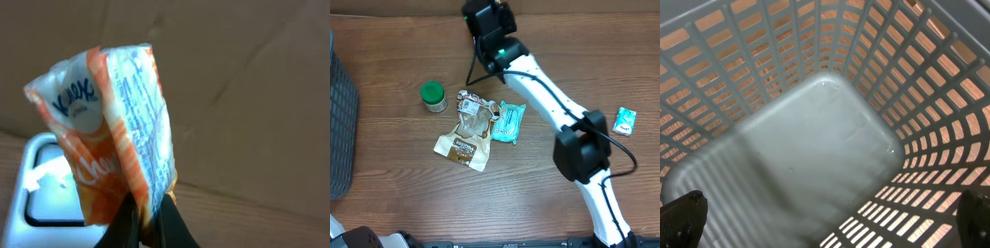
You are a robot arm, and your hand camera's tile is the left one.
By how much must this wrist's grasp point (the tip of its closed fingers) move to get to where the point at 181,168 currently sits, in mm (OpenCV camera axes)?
(32, 39, 276)

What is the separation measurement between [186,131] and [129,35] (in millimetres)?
147

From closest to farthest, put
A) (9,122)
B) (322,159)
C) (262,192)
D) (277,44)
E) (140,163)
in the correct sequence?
(140,163)
(277,44)
(9,122)
(322,159)
(262,192)

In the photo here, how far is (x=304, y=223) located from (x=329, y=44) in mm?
387

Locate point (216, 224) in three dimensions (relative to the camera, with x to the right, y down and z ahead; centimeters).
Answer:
(8.2, 16.1, 36.4)

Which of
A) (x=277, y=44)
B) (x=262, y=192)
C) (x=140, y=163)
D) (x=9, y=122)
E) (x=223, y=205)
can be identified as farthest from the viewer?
(x=262, y=192)

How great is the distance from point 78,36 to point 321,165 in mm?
387

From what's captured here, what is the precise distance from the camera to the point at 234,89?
0.820 ft

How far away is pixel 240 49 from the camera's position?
21.5 cm

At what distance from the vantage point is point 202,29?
0.200 meters

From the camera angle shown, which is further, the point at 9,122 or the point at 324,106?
the point at 9,122

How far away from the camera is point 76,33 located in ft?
0.664

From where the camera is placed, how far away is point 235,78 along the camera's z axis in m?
0.238

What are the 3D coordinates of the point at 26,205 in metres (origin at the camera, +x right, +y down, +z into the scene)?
(-0.129, 0.076, 0.200)

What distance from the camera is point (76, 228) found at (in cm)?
21.3

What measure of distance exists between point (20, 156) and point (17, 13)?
0.614ft

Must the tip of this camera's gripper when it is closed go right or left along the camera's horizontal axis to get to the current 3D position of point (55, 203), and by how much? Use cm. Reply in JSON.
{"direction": "left", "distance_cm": 10.2}

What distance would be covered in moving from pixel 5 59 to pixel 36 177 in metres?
0.129

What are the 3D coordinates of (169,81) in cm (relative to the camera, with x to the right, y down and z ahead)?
(0.5, -4.6, 24.2)

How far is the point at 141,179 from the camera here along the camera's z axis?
7.6 centimetres

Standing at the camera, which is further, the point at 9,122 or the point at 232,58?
the point at 9,122

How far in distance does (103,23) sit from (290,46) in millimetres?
173

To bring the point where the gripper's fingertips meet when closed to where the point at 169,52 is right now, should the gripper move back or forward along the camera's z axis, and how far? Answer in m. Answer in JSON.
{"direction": "forward", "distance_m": 0.122}

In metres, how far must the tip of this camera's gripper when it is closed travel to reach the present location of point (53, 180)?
0.164

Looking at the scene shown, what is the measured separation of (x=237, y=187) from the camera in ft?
1.366

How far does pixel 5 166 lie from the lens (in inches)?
10.81

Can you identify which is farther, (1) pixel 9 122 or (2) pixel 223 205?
(2) pixel 223 205
